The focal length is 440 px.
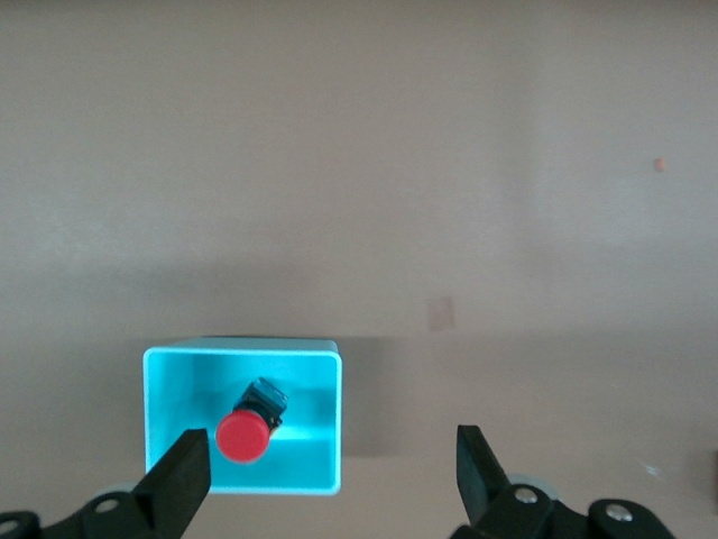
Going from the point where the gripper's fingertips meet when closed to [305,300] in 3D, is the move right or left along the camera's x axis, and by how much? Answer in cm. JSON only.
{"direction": "left", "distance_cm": 3.9}

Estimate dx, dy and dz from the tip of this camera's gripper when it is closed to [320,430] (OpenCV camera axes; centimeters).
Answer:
(-2.8, 7.8, 22.5)

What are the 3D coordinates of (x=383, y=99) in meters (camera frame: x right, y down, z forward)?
(0.017, -0.148, 0.366)

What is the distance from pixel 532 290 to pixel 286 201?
227 millimetres

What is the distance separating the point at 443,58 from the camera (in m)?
0.364

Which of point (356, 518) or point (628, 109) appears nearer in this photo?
point (628, 109)

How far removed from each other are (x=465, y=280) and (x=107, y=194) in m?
0.318

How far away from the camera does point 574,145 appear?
0.370m

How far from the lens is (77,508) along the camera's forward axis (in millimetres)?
393

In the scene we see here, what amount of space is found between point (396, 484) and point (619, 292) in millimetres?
263

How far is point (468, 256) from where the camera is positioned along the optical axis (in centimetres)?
37.7

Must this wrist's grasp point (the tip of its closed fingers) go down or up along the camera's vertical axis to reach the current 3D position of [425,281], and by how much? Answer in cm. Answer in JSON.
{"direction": "up", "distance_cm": 5.6}

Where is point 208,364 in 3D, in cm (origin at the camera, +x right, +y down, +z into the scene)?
(-13.6, 7.9, 38.2)

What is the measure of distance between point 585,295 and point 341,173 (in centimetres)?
23.8

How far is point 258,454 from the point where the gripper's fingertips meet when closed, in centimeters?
17.1

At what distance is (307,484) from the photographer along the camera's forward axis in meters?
0.329

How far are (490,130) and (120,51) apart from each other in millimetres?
319

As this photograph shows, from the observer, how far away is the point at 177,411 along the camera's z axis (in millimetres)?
355

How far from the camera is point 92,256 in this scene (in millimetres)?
376

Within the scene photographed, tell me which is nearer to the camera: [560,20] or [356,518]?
[560,20]

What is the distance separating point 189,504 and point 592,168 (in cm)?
38.3

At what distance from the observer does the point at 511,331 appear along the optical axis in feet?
1.256

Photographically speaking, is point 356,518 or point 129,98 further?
point 356,518

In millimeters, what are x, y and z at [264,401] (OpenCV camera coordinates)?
(-78, 101, 346)

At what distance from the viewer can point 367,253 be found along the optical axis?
0.377 meters
